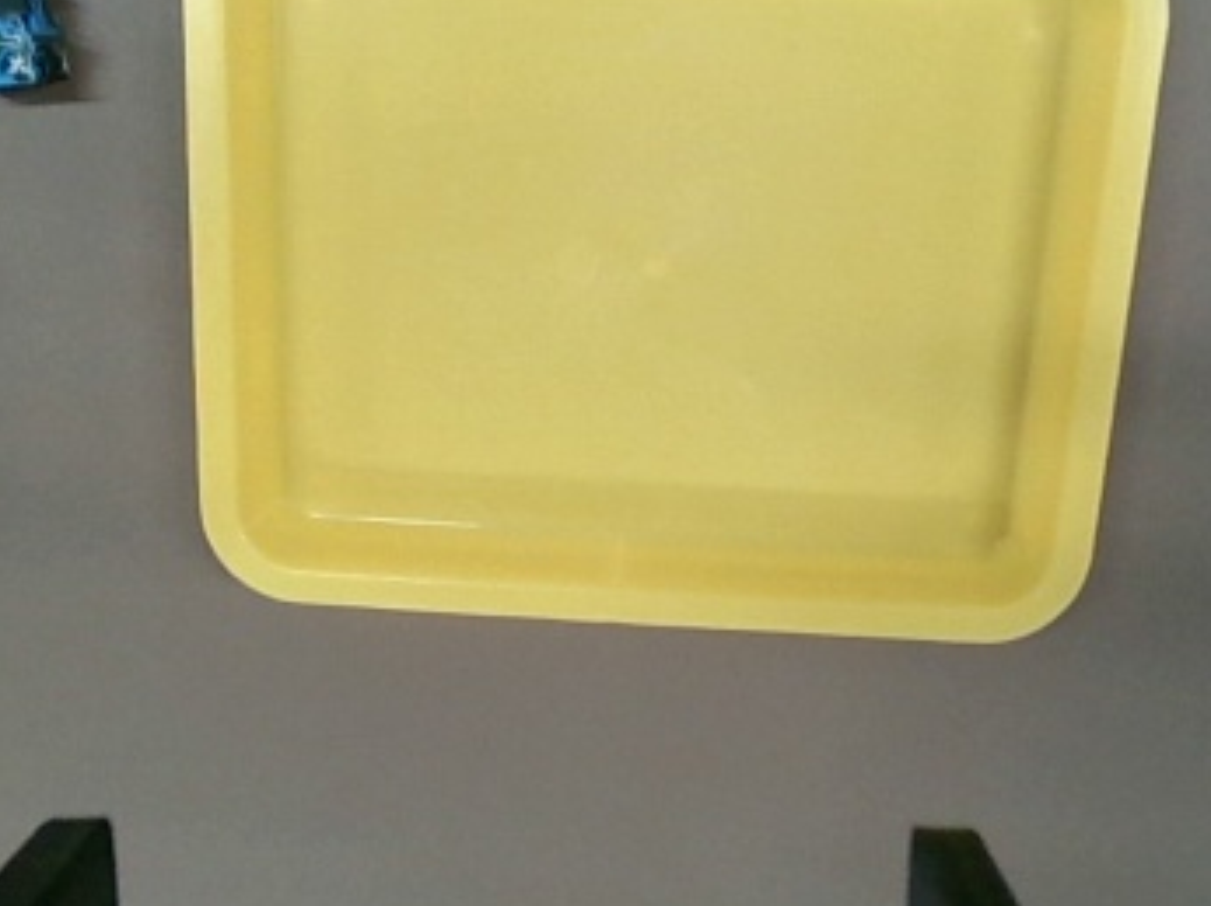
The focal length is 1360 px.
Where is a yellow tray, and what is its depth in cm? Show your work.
Position in the image: (666, 243)
Endpoints: (193, 228), (1129, 280)
Span in pixels = √((1129 − 193)² + (280 − 228)²) = 937 px
True span ≈ 33.5 cm
Depth = focal length × true span / span in pixels = 1360 × 33.5 / 937 = 48.6 cm
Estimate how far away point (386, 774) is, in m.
0.569
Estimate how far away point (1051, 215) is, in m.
0.498
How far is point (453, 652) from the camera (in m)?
0.553
